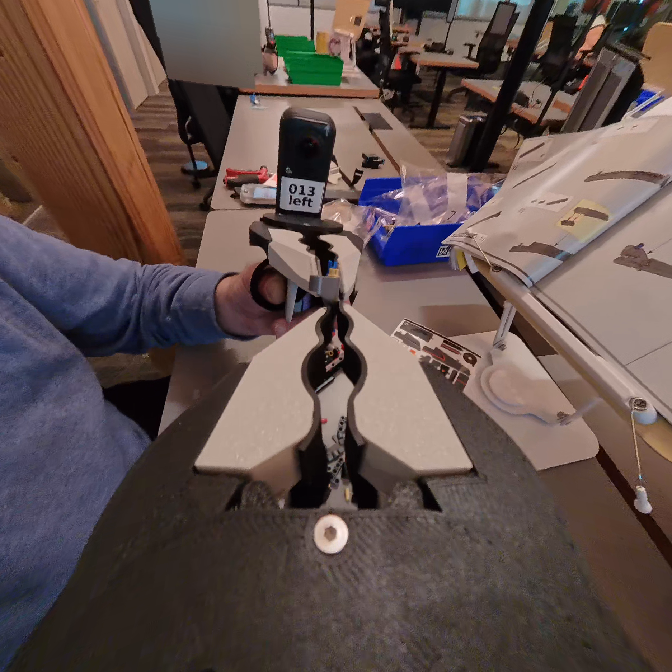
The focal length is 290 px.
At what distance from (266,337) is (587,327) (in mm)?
422

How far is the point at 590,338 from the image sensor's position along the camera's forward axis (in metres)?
0.284

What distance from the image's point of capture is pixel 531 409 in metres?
0.426

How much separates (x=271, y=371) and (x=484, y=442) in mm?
61

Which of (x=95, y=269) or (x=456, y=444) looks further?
(x=95, y=269)

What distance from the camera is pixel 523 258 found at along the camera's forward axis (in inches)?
12.75

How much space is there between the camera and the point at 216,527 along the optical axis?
0.165 ft

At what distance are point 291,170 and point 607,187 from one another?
1.040 feet

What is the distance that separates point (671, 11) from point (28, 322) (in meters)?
7.851

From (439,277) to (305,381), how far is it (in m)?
0.602

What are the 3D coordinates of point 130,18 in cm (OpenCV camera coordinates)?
(-252.9, -392.4, 352.2)

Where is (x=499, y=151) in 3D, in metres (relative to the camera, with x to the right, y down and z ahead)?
(1.849, -2.090, 3.248)

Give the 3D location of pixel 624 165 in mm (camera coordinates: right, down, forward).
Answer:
(290, -171, 289)

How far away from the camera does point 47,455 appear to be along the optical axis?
0.833ft

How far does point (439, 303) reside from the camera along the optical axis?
57.2 cm

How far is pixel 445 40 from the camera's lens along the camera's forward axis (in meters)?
4.954

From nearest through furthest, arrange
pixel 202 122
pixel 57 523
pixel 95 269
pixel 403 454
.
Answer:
1. pixel 403 454
2. pixel 57 523
3. pixel 95 269
4. pixel 202 122

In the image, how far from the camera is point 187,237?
6.343 feet

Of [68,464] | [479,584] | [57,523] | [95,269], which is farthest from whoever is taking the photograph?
[95,269]

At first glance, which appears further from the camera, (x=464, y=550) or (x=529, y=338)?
(x=529, y=338)

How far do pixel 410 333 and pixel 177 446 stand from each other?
0.479m

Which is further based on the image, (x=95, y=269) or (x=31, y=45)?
(x=31, y=45)

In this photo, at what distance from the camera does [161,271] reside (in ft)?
1.343
